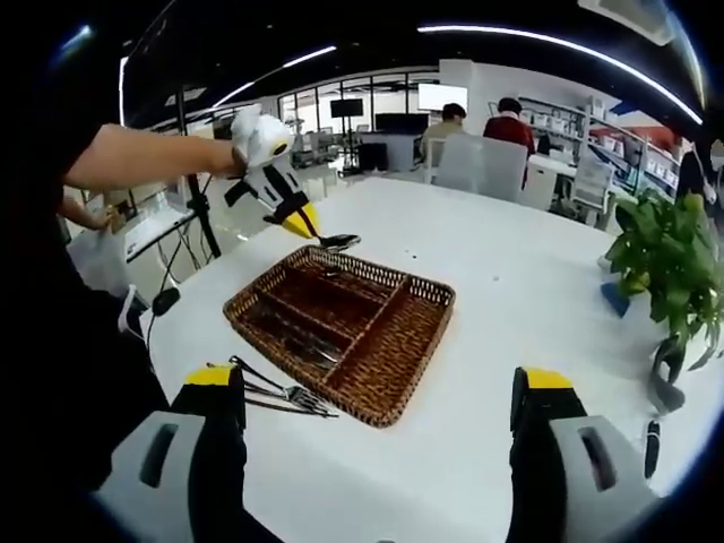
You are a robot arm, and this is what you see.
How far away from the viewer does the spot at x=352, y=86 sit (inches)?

188.4 in

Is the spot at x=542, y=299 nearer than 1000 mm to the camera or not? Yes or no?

yes

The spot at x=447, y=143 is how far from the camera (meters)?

1.080 m

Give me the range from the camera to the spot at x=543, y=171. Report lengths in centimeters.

196.1 cm

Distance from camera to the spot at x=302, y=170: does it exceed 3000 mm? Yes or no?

yes

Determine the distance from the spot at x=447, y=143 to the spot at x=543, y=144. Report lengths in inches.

151.7 in

